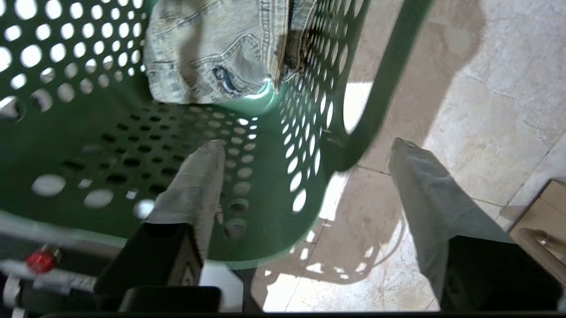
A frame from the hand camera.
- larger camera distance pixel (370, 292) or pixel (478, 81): pixel (370, 292)
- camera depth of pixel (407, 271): 25.8 in
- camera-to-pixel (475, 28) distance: 17.4 in
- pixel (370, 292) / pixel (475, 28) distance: 23.0 in
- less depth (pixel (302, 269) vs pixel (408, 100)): pixel (408, 100)
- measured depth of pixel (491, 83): 18.8 in
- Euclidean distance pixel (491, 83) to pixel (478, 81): 0.9 in
